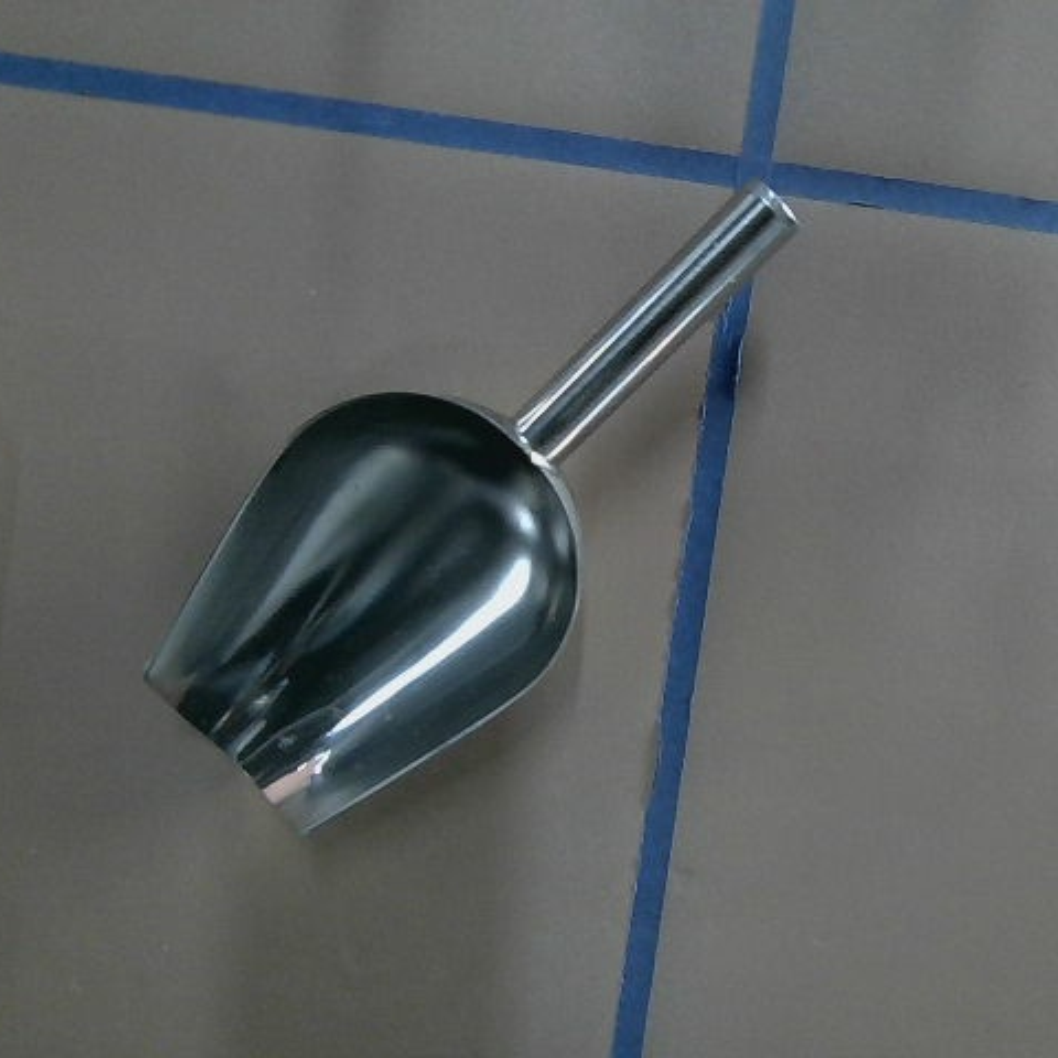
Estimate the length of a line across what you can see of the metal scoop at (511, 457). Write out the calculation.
True span ≈ 23.5 cm
Endpoints: (228, 752), (769, 190)
Apparent span = √((769 - 228)² + (752 - 190)²) = 780 px
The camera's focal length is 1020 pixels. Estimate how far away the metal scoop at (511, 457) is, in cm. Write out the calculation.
Depth = focal length × true span / apparent span = 1020 × 23.5 / 780 = 30.7 cm
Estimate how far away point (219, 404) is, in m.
0.326
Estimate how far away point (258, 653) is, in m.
0.304
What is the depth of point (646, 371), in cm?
28.4
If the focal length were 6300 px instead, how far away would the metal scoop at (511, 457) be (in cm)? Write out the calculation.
Depth = focal length × true span / apparent span = 6300 × 23.5 / 780 = 189.8 cm
